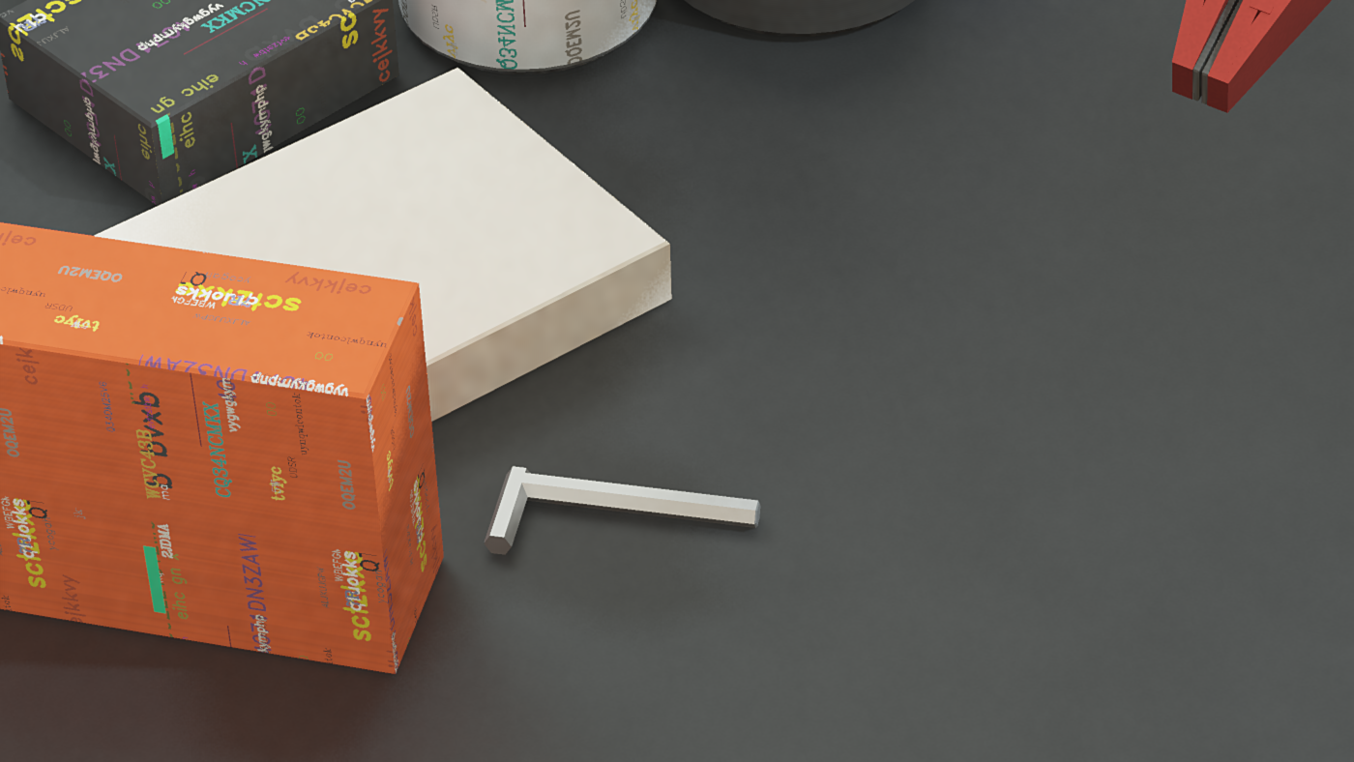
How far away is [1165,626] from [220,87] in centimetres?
29.6

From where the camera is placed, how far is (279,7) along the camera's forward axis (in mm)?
1001

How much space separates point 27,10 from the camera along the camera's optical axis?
3.288ft

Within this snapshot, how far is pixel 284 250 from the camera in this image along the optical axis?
938 mm

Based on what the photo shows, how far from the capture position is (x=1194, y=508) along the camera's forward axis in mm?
890

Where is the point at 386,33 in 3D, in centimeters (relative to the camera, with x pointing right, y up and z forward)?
(-8.0, 9.6, 101.2)

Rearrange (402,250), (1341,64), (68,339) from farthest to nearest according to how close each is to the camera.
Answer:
(1341,64), (402,250), (68,339)

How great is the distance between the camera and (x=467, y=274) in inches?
36.60

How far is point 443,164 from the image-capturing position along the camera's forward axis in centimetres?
96.3

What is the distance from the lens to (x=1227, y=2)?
0.700m

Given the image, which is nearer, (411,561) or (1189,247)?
(411,561)

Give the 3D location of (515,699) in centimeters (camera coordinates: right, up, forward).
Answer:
(-3.7, -7.4, 84.7)

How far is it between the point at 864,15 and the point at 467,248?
157mm

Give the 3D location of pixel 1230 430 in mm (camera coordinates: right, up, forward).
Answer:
(138, -12, 910)

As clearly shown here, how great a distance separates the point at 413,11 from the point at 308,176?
86 millimetres

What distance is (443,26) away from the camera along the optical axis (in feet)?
3.339

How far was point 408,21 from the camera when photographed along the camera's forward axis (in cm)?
103.3

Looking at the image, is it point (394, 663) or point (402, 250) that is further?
point (402, 250)

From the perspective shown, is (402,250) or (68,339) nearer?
(68,339)

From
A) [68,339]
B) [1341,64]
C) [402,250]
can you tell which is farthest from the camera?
[1341,64]

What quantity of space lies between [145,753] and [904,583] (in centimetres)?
18.3

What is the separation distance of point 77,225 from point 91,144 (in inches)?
1.09

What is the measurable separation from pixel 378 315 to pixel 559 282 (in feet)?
0.387
